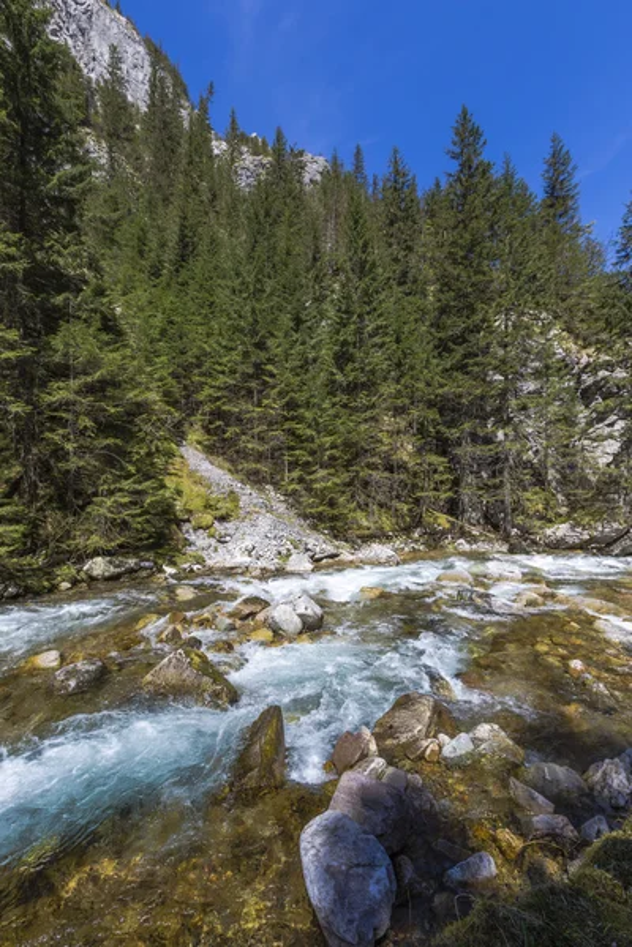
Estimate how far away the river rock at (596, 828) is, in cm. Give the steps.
Edge pixels: (580, 836), (607, 820)
True size ≈ 29.0 cm
Size in the image = √((607 - 580)² + (836 - 820)²) = 31 px
Focal length ≈ 390 px
Depth = focal length × true size / size in the image = 390 × 29.0 / 31 = 364.8 cm
